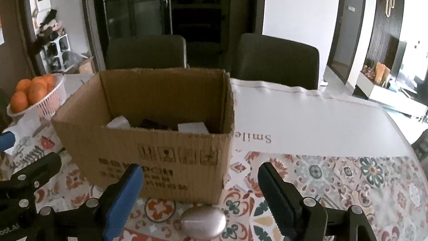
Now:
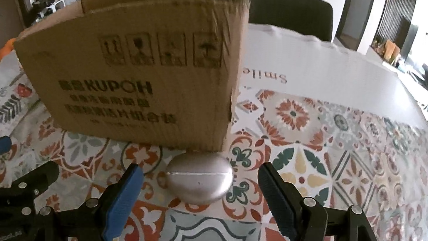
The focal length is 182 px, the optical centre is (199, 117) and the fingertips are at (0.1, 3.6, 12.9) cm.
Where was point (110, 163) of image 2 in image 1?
[136, 213]
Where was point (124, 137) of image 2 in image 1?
[146, 195]
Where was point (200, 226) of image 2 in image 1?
out of view
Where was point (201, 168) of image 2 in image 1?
[204, 217]
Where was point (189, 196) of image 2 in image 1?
[196, 235]
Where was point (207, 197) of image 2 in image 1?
[208, 235]
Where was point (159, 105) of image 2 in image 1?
[177, 181]
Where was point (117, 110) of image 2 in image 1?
[145, 180]
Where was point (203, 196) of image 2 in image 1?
[206, 234]
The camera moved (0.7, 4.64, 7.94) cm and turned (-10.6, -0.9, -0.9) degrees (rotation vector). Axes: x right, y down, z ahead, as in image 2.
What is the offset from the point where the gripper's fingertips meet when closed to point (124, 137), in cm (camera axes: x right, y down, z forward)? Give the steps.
Same point in image 1: (146, 195)
Lens distortion: large, but it has little effect on this depth
Without the rotation = (146, 195) rotated by (10.6, 0.9, 0.9) degrees = (151, 157)
Parallax in x = 151 − 124 = 27 px
Pixels from centre = 151 − 199 = -48 px
Depth = (focal length × move right − pixels from centre × move ahead) / parallax = (182 × 0.7 − (-48) × 7.94) / 27 = (127.4 − (-381.12)) / 27 = 508.52 / 27 = 18.8 cm
Right of the camera ≈ -8.4 cm
Down from the camera ≈ 2.3 cm
Offset = (right, down, depth) − fingertips = (-8.4, 2.3, 18.8) − (0.1, 3.6, 12.9) = (-8.5, -1.3, 5.9) cm
Between the fingers? no
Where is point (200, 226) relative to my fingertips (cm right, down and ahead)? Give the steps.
Same point in image 1: out of view, so can't triangulate
Depth ≈ 14.5 cm
Right of the camera ≈ 0.1 cm
Down from the camera ≈ 10.0 cm
Offset = (right, down, depth) − fingertips = (0.1, 10.0, 14.5) − (0.1, 3.6, 12.9) = (0.0, 6.4, 1.6) cm
Between the fingers? no
